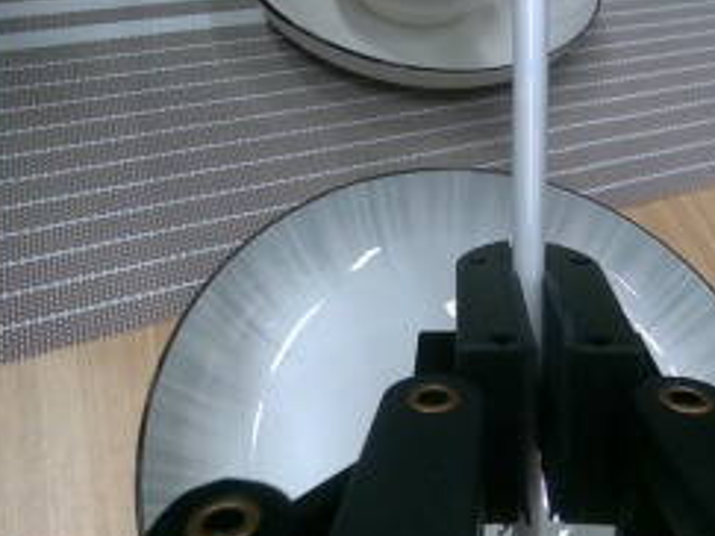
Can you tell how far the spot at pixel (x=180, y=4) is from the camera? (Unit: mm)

324 mm

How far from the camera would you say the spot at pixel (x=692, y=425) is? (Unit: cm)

6 cm

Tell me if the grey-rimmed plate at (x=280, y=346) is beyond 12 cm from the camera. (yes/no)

yes

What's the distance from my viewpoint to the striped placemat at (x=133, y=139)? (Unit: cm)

27 cm

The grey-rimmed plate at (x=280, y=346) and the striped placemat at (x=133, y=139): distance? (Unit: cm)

12 cm

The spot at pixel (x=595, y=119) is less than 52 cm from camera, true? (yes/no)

yes

